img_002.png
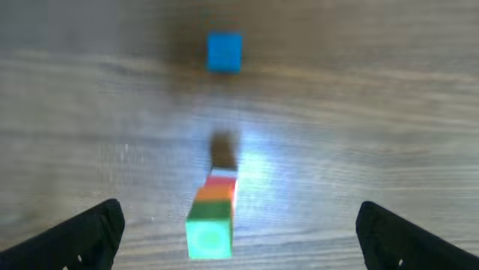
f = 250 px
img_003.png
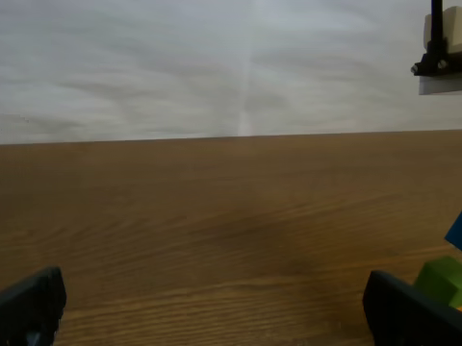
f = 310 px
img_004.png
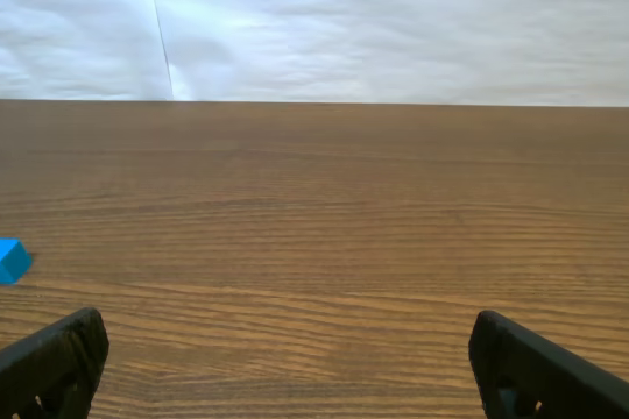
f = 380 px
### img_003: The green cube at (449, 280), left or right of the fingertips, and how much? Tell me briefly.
My estimate is 0.162 m to the right.

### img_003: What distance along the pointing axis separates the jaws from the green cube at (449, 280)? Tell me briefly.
About 0.102 m.

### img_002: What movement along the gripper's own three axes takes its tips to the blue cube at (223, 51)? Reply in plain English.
0.015 m to the left, 0.041 m up and 0.135 m forward to reach the blue cube at (223, 51).

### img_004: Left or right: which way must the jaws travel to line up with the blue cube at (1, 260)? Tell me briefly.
The blue cube at (1, 260)? left.

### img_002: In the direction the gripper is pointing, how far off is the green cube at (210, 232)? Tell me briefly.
0.034 m ahead.

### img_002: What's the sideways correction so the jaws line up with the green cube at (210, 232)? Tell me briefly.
About 0.018 m to the left, I think.

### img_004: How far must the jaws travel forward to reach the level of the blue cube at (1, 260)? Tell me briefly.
0.169 m from the fingertips.

